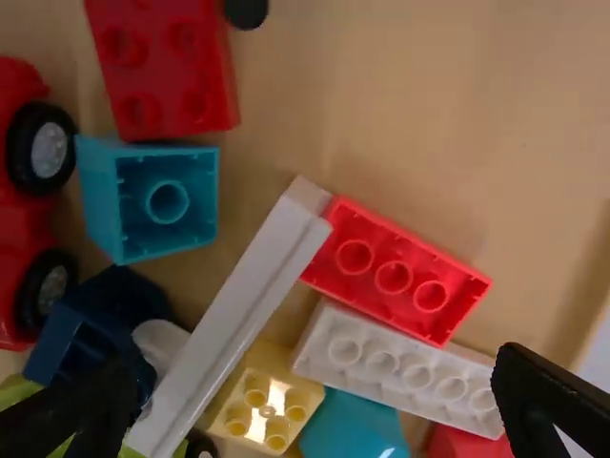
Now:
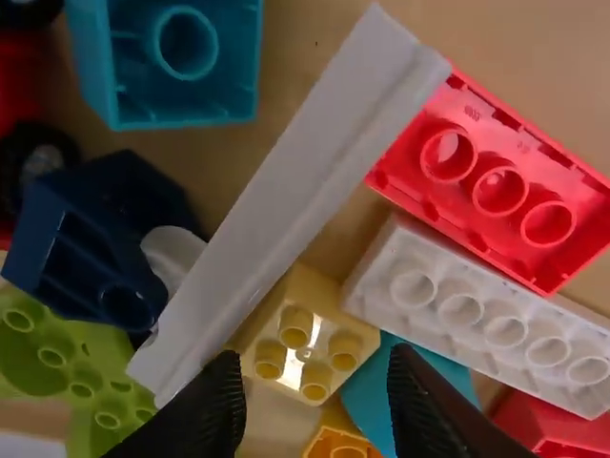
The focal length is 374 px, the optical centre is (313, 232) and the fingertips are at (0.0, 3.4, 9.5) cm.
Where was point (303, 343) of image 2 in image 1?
[263, 402]
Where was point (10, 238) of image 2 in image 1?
[31, 344]
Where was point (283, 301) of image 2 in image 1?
[245, 370]
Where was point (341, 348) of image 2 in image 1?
[294, 403]
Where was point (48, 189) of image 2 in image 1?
[70, 309]
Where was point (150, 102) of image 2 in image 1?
[142, 241]
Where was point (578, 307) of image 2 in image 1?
[467, 352]
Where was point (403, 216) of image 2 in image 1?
[329, 299]
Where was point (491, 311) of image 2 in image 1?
[405, 362]
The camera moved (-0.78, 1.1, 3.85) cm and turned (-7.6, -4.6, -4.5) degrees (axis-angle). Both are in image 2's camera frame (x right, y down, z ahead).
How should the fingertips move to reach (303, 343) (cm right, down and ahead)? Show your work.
Same point in image 1: (263, 402)
Lens distortion: small
With the camera's turn undone = (263, 402) rotated by (7.6, 4.6, 4.5) degrees = (284, 341)
Shift in x = 284 - 303 = -19 px
Pixels from centre = 284 - 313 = -29 px
Depth = (focal length * move right - pixels from centre * move ahead) / shift = (374 * (-0.78) - (-29) * 3.85) / (-19) = (-291.72 - (-111.65)) / (-19) = -180.07 / (-19) = 9.5 cm
Right of the camera = (x - centre x) * depth / focal length = (303 - 313) * 9.5 / 374 = -0.3 cm
Down from the camera = (y - centre y) * depth / focal length = (343 - 232) * 9.5 / 374 = 2.8 cm
From the fingertips = (right, down, depth) - fingertips = (-0.3, 2.8, 9.5) - (0.0, 3.4, 9.5) = (-0.3, -0.6, 0.0) cm
If I closed now, would that point be between the fingertips? yes
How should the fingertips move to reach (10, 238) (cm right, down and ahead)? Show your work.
Same point in image 1: (31, 344)
Lens distortion: small
With the camera's turn undone = (31, 344) rotated by (7.6, 4.6, 4.5) degrees = (76, 268)
Shift in x = 76 - 10 = 66 px
Pixels from centre = 76 - 313 = -237 px
Depth = (focal length * move right - pixels from centre * move ahead) / shift = (374 * (-0.78) - (-237) * 3.85) / 66 = (-291.72 - (-912.45)) / 66 = 620.73 / 66 = 9.4 cm
Right of the camera = (x - centre x) * depth / focal length = (10 - 313) * 9.4 / 374 = -7.6 cm
Down from the camera = (y - centre y) * depth / focal length = (238 - 232) * 9.4 / 374 = 0.2 cm
From the fingertips = (right, down, depth) - fingertips = (-7.6, 0.2, 9.4) - (0.0, 3.4, 9.5) = (-7.6, -3.2, -0.1) cm
If I closed now, would that point be between the fingertips? no
